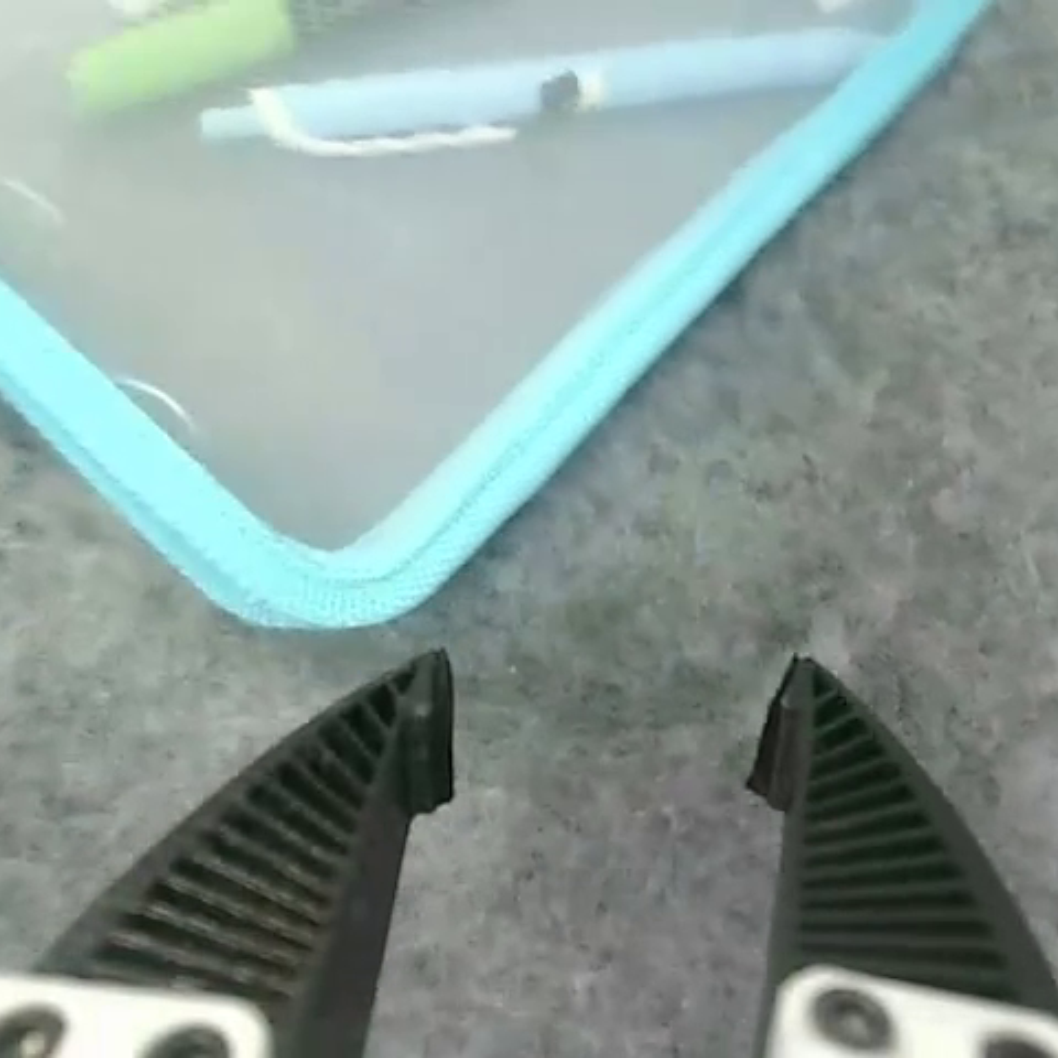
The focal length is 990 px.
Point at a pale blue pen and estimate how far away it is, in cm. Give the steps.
Pixel: (521, 91)
Edge pixels: (201, 134), (862, 60)
Size in the image = √((862 − 201)² + (134 − 60)²) = 665 px
Actual size ≈ 14.3 cm
Distance from the camera = focal length × actual size ÷ size in the image = 990 × 14.3 ÷ 665 = 21.3 cm
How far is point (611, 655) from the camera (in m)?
0.189
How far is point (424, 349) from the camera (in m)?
0.193
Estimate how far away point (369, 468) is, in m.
0.186
